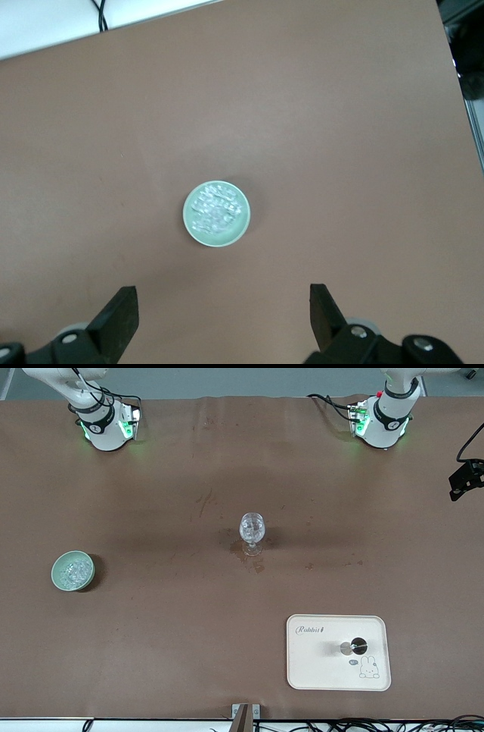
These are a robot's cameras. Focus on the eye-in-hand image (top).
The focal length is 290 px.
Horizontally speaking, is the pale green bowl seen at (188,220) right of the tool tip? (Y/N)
N
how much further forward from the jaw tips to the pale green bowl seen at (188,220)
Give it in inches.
About 16.9 in along the axis.
